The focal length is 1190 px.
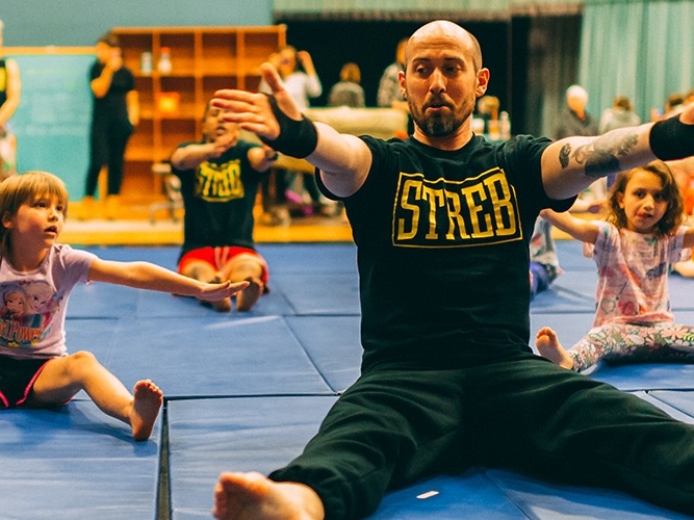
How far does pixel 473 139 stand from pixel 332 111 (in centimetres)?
862

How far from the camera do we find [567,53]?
57.2ft

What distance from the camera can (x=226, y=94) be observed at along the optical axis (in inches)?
101

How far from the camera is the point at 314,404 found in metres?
3.65

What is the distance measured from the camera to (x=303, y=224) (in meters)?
12.2

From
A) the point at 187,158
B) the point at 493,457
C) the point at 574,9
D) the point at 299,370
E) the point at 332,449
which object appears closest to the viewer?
the point at 332,449

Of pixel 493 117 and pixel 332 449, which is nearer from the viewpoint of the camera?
pixel 332 449

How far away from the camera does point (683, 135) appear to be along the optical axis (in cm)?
266

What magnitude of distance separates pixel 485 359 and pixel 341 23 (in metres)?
13.9

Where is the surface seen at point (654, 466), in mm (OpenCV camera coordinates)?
(649, 440, 2633)

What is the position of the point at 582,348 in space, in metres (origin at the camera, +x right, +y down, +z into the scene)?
(0.79, 0.30, 4.17)

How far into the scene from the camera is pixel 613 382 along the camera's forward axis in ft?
13.3

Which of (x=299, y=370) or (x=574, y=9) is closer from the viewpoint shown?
(x=299, y=370)

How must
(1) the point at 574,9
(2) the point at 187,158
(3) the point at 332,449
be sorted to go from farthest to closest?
(1) the point at 574,9, (2) the point at 187,158, (3) the point at 332,449

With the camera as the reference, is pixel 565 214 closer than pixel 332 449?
No

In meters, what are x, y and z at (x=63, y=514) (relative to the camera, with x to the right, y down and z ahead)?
(-0.61, 0.55, 2.53)

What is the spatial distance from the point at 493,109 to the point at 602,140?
12058 millimetres

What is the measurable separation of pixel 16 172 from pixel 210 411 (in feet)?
32.1

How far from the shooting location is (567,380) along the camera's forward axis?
290cm

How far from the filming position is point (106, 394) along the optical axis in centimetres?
332

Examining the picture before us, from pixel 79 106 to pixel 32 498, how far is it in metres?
11.7

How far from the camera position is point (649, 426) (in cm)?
269

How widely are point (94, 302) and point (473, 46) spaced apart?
11.5ft
